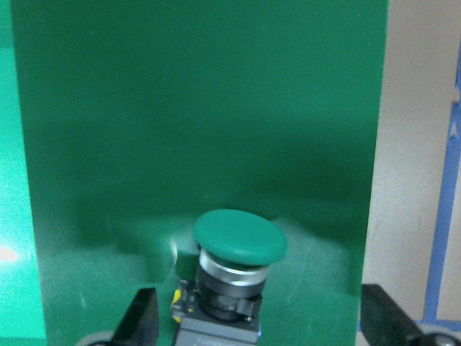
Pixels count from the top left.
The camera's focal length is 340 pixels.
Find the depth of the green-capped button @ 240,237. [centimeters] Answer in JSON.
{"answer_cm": 14.0}
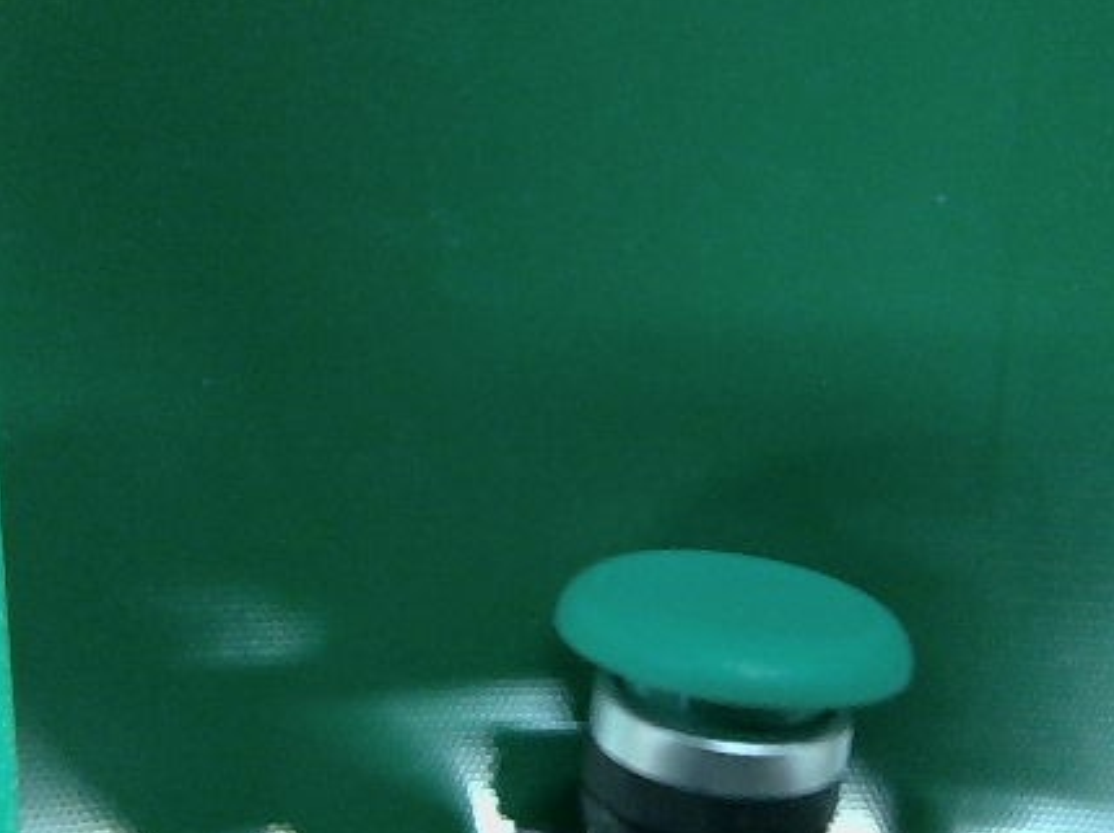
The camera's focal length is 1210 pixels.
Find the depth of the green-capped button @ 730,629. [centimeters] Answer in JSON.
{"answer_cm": 13.1}
